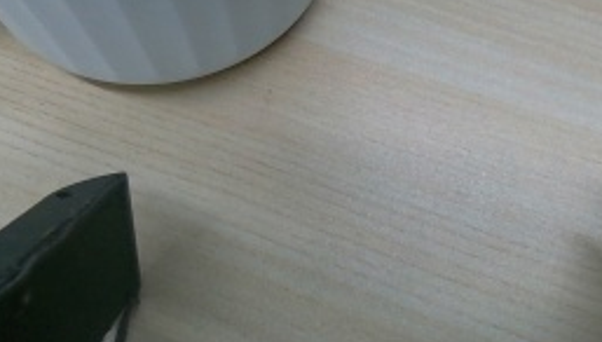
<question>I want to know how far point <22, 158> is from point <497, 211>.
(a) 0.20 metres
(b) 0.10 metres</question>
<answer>b</answer>
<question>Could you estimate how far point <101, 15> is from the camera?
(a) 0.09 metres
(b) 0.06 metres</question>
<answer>a</answer>
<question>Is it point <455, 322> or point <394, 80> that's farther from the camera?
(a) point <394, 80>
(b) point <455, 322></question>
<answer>a</answer>
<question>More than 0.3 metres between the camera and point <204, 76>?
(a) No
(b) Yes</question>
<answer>a</answer>
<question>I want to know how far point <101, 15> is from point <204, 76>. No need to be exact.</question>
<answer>0.03 metres</answer>
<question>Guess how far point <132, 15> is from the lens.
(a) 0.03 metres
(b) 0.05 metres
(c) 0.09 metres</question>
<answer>c</answer>
